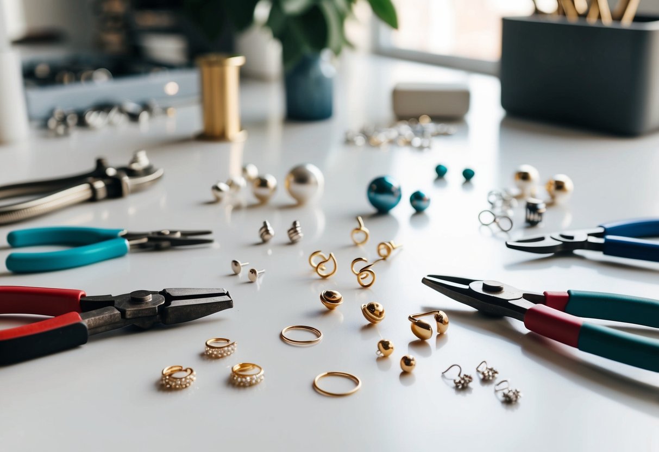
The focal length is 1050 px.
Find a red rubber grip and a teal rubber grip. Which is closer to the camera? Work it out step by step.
Red rubber grip: pixel (553, 324), depth ≈ 51.4 cm
Teal rubber grip: pixel (67, 256), depth ≈ 60.3 cm
Depths: 51.4 < 60.3
Closer to the camera: red rubber grip
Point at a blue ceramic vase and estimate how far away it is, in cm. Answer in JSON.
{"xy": [309, 88], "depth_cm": 95.6}
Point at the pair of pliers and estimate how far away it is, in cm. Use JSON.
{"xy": [88, 245], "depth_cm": 61.7}
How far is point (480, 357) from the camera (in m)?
0.523
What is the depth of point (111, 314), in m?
0.531
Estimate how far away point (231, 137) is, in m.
0.898
